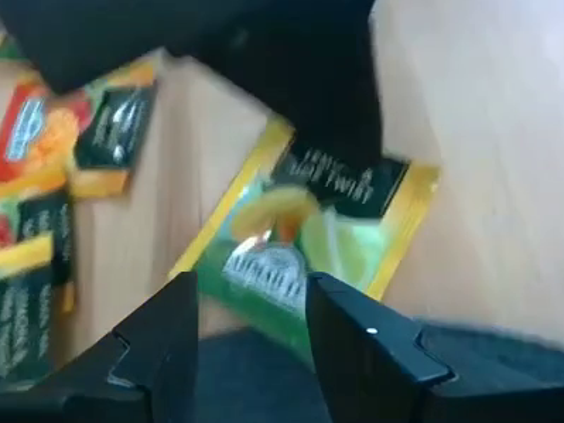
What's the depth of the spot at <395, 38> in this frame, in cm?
It's about 19.2cm away.
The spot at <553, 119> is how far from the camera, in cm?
Around 16.8cm.
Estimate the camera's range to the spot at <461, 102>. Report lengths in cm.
I'd say 17.6cm.
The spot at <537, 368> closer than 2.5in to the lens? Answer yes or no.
no
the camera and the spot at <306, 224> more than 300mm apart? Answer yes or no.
no
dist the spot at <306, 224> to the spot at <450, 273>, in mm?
Just about 47mm.
